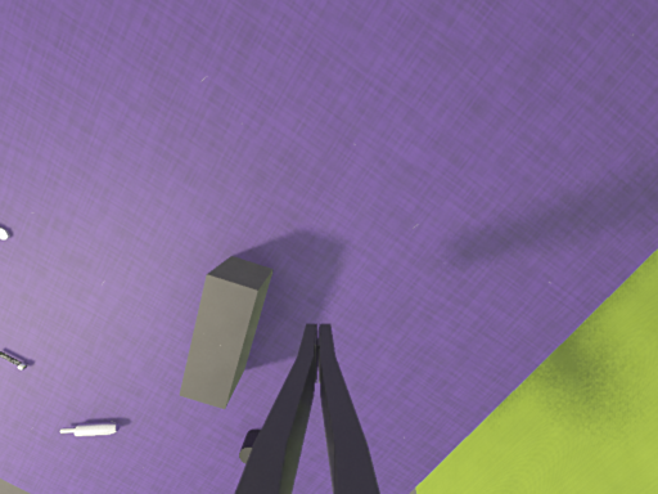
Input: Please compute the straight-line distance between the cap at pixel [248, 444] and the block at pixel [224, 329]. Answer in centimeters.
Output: 12.9
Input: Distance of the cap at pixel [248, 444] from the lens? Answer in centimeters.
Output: 25.9
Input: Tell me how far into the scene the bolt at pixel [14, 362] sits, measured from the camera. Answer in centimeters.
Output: 26.4
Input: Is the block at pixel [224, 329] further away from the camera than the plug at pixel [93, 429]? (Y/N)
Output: N
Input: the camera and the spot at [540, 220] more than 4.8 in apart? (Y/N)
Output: Y
